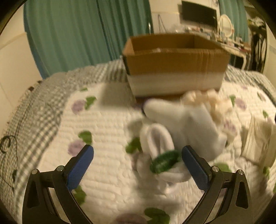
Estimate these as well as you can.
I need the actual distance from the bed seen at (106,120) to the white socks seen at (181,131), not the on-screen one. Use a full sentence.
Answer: The bed seen at (106,120) and the white socks seen at (181,131) are 0.141 m apart.
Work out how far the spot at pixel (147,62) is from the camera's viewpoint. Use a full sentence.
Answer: The distance between the lens and the spot at pixel (147,62) is 0.151 m.
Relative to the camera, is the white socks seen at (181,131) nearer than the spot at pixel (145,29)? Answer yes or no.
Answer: yes
